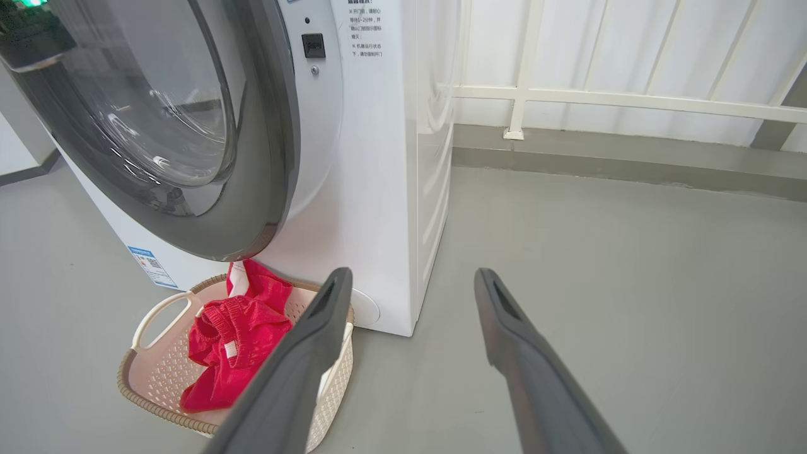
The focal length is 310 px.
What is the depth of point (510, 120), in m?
1.35
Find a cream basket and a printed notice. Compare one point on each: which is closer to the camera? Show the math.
Cream basket: at (158, 371), depth ≈ 49.0 cm
Printed notice: at (365, 29), depth ≈ 30.0 cm
Depths: 30.0 < 49.0
Closer to the camera: printed notice
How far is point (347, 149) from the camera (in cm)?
38.5
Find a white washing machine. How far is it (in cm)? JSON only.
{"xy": [326, 123], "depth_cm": 39.1}
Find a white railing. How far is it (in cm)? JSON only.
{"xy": [519, 93], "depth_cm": 118.3}
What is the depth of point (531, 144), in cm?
123.2
